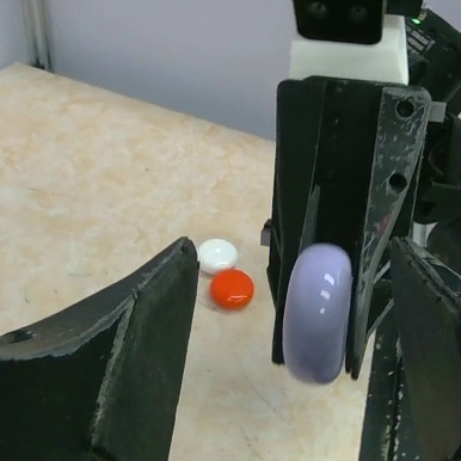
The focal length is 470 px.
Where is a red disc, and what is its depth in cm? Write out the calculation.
Location: (232, 289)
Endpoints: (210, 289), (253, 289)
Size in the image = 253 - 210 = 43 px
True size ≈ 4.7 cm
Distance from the camera = focal length · true size / size in the image = 470 · 4.7 / 43 = 51.4 cm
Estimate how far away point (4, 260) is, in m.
0.504
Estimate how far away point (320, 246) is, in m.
0.170
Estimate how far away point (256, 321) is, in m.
0.508
